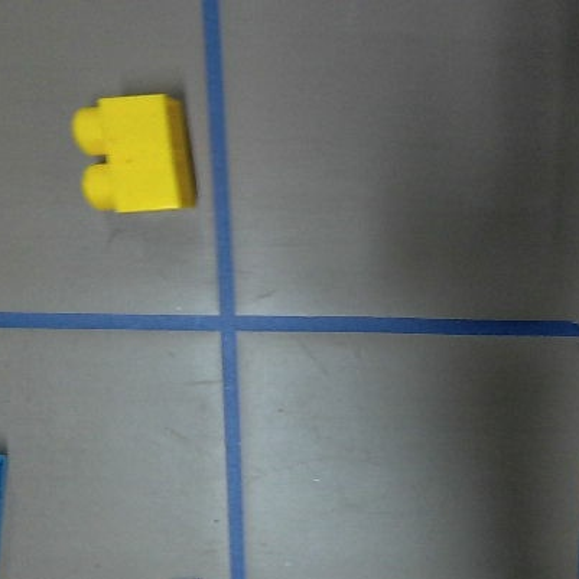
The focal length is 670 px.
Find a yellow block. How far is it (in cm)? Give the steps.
Location: (137, 152)
Opposite edges: (125, 96), (140, 212)
Apparent size = sqrt((140 - 125)^2 + (212 - 96)^2) = 117 px
Actual size ≈ 6.2 cm
Depth = focal length * actual size / apparent size = 670 * 6.2 / 117 = 35.5 cm
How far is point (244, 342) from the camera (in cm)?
42.5
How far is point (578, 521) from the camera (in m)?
0.45
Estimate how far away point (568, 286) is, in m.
0.42
